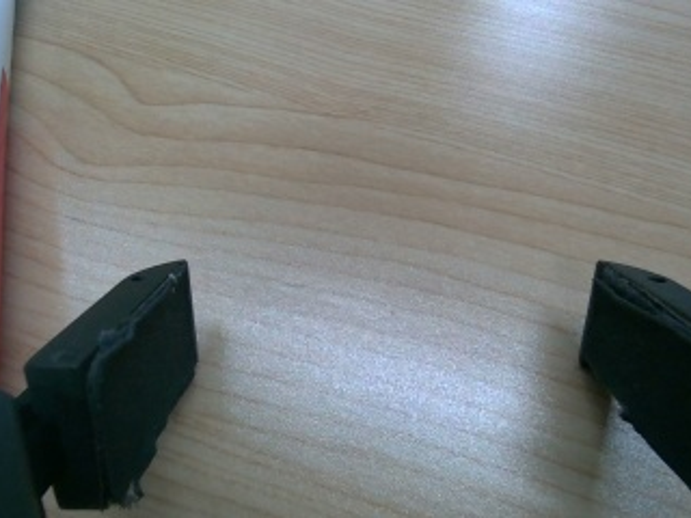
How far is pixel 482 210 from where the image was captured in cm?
12.1

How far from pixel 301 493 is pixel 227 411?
0.073 ft

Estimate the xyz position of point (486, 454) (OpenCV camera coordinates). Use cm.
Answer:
(2.9, 4.0, 9.5)

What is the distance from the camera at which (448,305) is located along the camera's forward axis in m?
0.109

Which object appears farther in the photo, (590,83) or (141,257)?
(590,83)

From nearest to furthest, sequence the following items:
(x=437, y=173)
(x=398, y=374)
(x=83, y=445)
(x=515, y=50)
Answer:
(x=83, y=445), (x=398, y=374), (x=437, y=173), (x=515, y=50)

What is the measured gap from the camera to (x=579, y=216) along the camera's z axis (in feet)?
0.395

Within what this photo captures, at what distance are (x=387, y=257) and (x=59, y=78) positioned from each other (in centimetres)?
11.7

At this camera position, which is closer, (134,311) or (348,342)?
(134,311)

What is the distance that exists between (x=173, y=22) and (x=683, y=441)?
17.4 cm

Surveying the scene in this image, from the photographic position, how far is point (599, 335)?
85mm

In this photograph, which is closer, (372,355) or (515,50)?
(372,355)

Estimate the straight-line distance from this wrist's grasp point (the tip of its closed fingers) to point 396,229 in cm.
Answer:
1.6

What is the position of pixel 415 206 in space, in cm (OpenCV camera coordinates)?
(1.8, -1.4, 12.2)

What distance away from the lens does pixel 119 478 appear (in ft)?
0.199

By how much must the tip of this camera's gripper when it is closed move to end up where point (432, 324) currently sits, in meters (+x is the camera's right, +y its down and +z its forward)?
(0.011, 0.009, -0.005)

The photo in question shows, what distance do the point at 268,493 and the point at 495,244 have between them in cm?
7.6

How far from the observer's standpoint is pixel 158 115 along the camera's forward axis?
0.448 ft

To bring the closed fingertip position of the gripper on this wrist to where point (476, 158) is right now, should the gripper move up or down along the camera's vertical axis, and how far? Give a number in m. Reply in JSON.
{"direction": "up", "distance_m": 0.034}

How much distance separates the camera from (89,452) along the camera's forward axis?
0.057m

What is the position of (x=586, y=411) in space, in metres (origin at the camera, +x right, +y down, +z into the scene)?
(0.051, 0.032, 0.099)

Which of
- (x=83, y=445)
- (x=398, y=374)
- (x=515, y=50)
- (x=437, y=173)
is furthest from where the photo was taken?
(x=515, y=50)

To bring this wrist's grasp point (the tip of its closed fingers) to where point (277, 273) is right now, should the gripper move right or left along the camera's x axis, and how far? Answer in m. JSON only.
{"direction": "left", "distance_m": 0.026}

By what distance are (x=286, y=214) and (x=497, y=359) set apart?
0.203 feet

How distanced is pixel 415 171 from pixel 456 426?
0.066 metres

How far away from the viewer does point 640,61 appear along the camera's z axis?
0.146 m

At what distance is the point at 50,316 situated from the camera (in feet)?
0.356
